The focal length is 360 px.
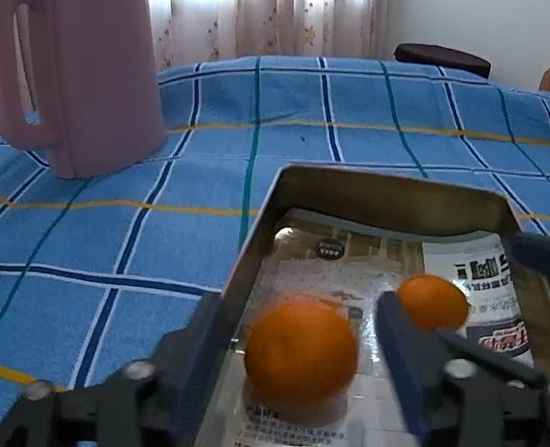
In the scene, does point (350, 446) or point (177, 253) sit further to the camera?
point (177, 253)

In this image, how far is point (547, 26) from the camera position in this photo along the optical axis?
5.186 ft

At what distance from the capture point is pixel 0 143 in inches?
12.60

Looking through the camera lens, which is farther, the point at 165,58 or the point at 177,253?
the point at 165,58

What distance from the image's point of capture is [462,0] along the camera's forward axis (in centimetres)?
184.6

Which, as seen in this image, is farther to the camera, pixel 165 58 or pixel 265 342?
pixel 165 58

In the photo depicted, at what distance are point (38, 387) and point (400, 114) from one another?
407 mm

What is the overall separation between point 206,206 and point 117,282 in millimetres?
92

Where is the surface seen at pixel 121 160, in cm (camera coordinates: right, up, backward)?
(-14.9, 5.9, -32.1)

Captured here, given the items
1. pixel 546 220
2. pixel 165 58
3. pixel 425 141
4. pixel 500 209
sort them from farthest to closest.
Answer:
pixel 165 58
pixel 425 141
pixel 546 220
pixel 500 209

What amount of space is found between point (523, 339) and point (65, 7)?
39.6 cm

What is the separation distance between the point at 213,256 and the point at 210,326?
4.88 inches

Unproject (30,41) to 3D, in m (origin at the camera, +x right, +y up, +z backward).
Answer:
(-0.221, 0.157, -0.234)

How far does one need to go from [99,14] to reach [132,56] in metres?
0.06

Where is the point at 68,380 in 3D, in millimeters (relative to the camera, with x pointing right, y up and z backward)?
(-104, -78, -145)

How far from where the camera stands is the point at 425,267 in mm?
211

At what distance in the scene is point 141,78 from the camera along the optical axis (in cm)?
31.1

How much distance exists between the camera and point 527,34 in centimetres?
170.0

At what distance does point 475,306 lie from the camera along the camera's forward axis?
7.07 inches

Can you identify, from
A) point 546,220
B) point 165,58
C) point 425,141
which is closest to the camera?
point 546,220

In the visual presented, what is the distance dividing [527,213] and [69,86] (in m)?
0.41

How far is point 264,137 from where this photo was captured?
1.184 ft

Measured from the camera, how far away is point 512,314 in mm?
165
